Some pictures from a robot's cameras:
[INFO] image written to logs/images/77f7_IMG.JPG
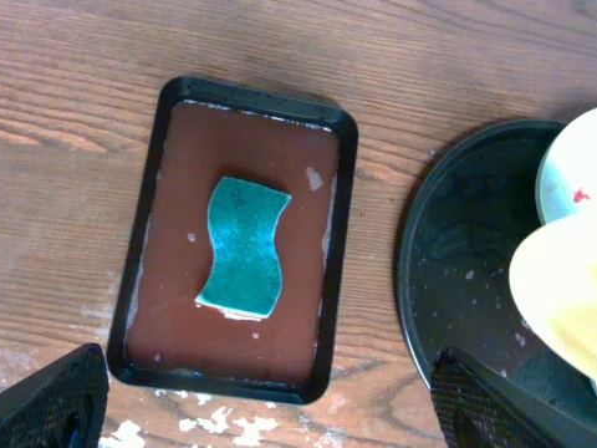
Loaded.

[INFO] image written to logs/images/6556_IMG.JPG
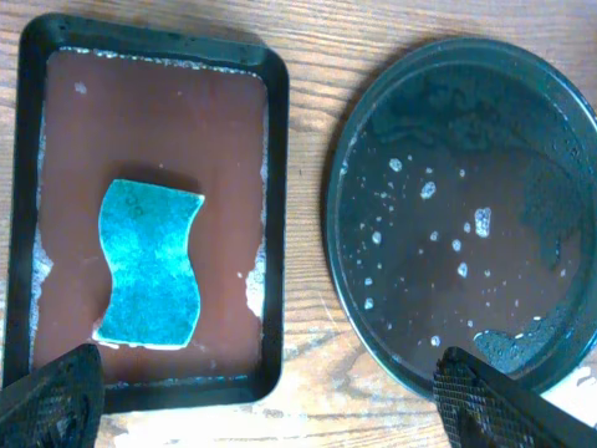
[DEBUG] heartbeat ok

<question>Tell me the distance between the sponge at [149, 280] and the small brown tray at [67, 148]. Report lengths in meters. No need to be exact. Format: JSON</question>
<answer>{"estimate_m": 0.12}</answer>
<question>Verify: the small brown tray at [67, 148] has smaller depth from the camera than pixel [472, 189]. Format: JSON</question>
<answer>{"estimate": true}</answer>
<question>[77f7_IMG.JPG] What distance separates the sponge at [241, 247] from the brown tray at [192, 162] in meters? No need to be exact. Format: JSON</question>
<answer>{"estimate_m": 0.10}</answer>
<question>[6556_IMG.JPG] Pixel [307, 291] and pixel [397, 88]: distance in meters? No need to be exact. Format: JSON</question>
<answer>{"estimate_m": 0.20}</answer>
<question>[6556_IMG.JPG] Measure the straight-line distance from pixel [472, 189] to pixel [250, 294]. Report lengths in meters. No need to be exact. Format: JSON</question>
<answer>{"estimate_m": 0.25}</answer>
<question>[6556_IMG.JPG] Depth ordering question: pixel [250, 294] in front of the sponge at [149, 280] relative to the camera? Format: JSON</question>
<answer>{"estimate": false}</answer>
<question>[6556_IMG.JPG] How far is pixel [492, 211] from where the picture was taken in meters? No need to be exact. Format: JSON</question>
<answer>{"estimate_m": 0.42}</answer>
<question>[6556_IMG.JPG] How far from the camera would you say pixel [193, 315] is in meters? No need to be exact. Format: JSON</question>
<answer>{"estimate_m": 0.29}</answer>
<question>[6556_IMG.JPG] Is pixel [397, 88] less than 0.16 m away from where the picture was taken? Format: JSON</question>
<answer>{"estimate": false}</answer>
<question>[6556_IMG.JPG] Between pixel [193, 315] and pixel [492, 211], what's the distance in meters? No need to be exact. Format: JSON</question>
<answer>{"estimate_m": 0.31}</answer>
